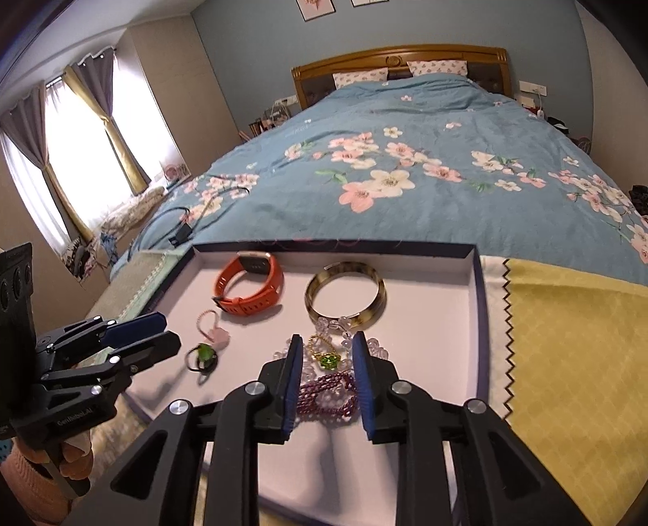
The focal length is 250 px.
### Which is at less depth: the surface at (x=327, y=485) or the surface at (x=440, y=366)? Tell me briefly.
The surface at (x=327, y=485) is in front.

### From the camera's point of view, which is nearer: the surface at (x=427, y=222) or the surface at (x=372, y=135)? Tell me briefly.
It looks like the surface at (x=427, y=222) is nearer.

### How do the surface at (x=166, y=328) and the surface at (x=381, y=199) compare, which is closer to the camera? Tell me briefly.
The surface at (x=166, y=328) is in front.

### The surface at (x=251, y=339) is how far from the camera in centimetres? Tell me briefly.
Around 18.9 centimetres.

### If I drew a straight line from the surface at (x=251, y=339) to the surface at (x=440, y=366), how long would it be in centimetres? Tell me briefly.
14.1 centimetres

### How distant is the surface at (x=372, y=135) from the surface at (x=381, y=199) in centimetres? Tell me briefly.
Roughly 37.3 centimetres.

